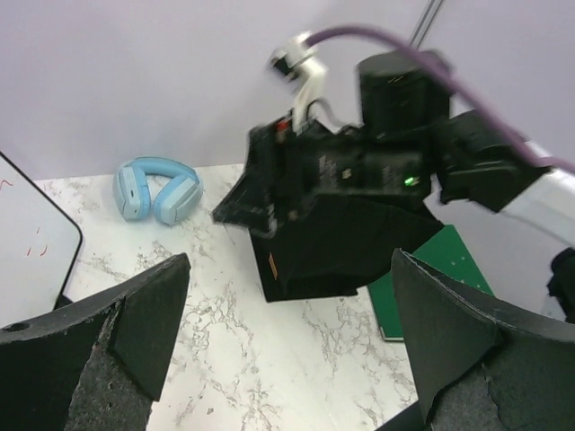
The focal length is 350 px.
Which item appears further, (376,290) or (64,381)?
(376,290)

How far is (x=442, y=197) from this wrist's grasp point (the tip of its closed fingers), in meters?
0.20

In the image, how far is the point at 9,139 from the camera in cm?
64.8

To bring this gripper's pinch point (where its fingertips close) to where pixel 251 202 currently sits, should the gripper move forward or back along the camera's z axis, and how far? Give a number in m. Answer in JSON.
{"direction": "forward", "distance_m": 0.190}

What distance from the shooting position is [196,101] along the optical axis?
78.3cm

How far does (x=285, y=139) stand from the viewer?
0.31 metres

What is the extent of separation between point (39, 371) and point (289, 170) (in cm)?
27.3

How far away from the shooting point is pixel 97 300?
3.71 inches

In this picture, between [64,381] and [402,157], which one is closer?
[64,381]

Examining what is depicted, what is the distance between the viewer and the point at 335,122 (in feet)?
3.48

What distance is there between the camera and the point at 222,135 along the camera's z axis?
2.910 ft

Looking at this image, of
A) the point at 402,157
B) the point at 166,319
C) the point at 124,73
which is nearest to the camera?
the point at 166,319

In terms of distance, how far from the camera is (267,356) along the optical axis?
0.61m

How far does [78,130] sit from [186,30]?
294mm

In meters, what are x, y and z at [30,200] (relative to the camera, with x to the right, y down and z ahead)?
(-0.407, -0.025, 0.541)

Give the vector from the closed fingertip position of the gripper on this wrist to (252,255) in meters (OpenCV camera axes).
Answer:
(-0.086, 0.064, 0.610)

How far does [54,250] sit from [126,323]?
1.902 feet

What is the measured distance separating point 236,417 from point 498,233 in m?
0.74

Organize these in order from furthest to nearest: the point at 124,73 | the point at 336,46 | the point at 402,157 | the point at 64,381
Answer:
the point at 336,46
the point at 124,73
the point at 402,157
the point at 64,381

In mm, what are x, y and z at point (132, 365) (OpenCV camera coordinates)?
(-44, 41, 96)

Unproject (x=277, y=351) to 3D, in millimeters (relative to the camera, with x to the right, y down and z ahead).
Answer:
(-27, 237, 618)

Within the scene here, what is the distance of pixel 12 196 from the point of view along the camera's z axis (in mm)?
509

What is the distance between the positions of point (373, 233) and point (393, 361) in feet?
0.92

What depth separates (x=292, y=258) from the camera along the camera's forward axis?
0.63 m

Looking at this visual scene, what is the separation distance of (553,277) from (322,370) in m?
0.38

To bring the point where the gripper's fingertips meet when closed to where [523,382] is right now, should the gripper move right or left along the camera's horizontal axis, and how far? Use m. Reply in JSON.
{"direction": "right", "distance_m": 0.044}

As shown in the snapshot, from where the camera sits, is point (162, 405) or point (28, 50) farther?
point (28, 50)
